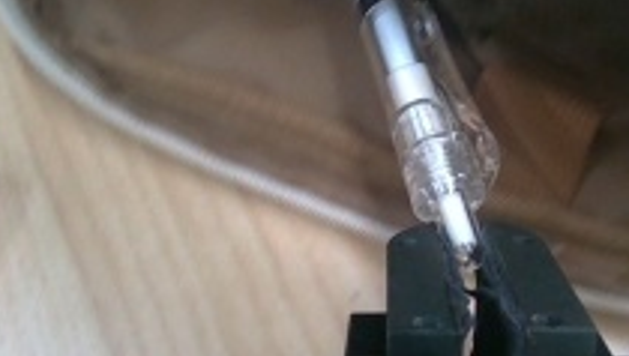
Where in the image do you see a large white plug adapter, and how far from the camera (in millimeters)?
No large white plug adapter visible
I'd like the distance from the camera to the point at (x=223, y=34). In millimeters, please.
163
